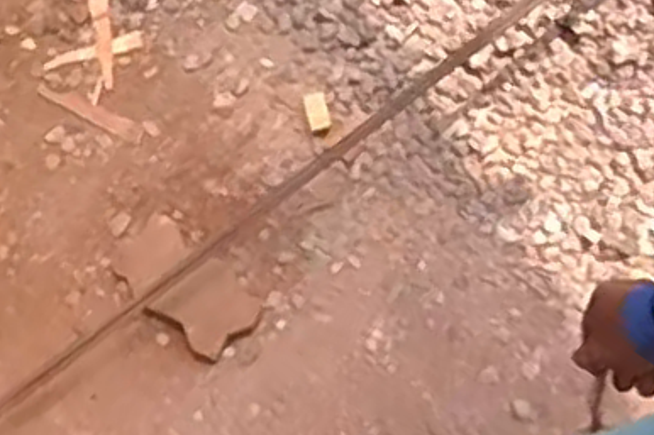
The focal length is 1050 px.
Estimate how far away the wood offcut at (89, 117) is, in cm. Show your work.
Opposite edges: (38, 86), (139, 137)
Real span: about 17.2 cm
Span in pixels = sqrt((139 - 38)^2 + (137 - 86)^2) = 113 px
Distance = focal length * real span / span in pixels = 1050 * 17.2 / 113 = 159.8 cm
